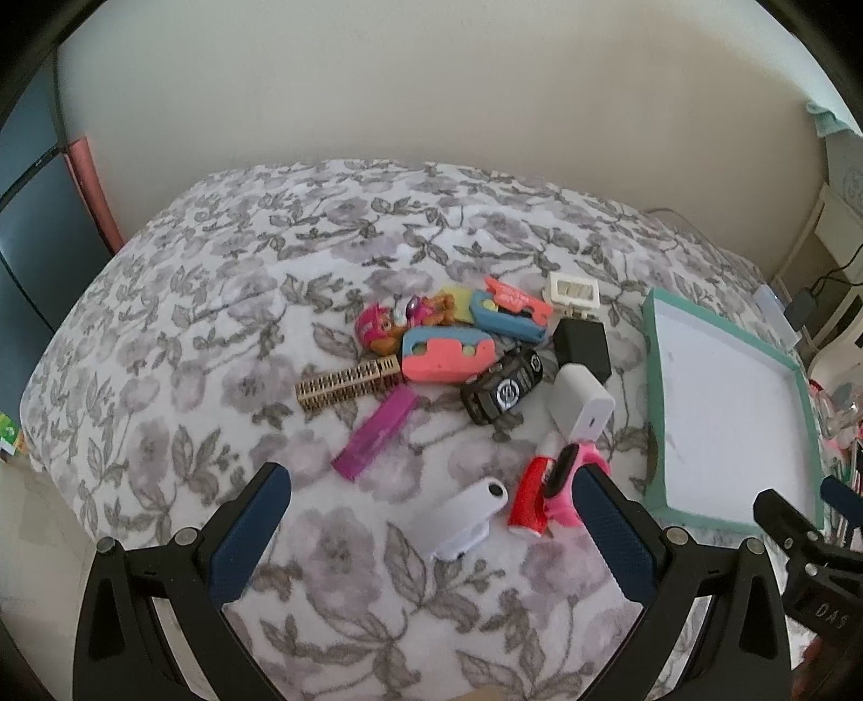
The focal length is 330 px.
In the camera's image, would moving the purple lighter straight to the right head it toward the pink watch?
Yes.
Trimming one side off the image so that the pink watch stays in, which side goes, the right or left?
Left.
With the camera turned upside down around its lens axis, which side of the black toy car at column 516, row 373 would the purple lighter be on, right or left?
Right.
